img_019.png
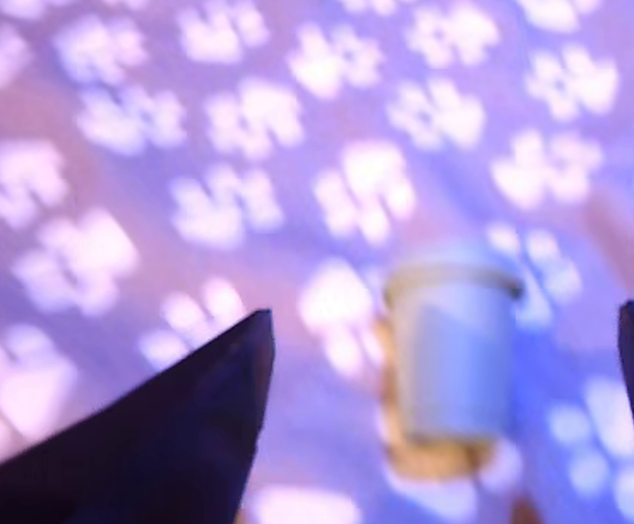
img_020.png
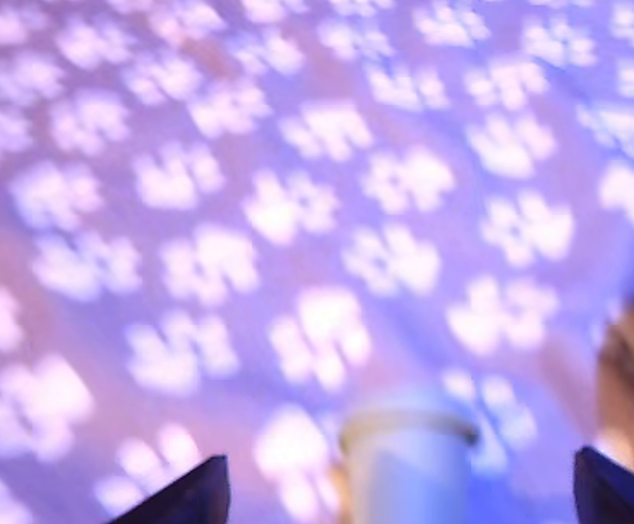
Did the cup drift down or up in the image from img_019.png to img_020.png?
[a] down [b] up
a
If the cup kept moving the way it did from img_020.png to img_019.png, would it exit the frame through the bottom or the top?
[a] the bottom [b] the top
b
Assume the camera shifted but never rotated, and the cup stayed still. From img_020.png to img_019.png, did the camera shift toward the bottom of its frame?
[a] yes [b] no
a
